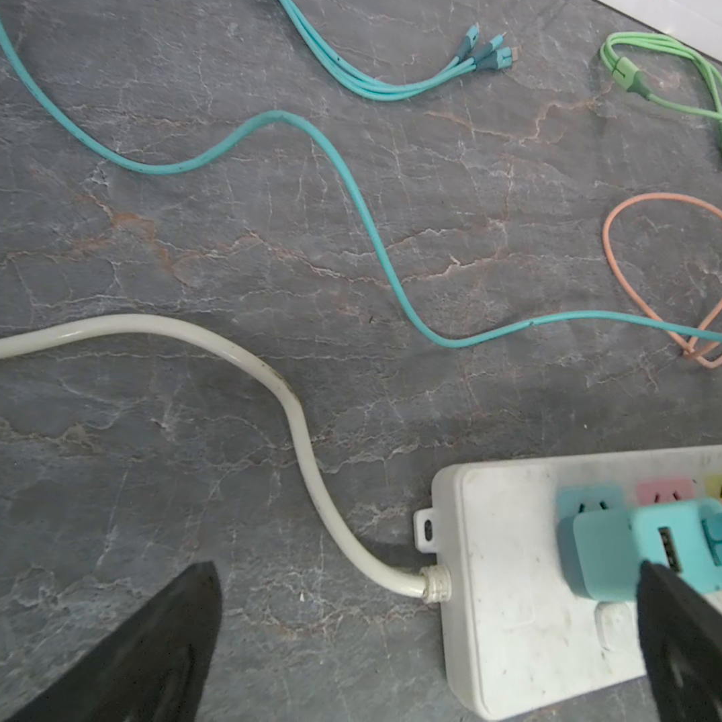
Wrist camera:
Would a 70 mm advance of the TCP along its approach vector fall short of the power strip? No.
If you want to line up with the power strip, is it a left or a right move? Right.
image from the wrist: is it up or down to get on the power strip Down.
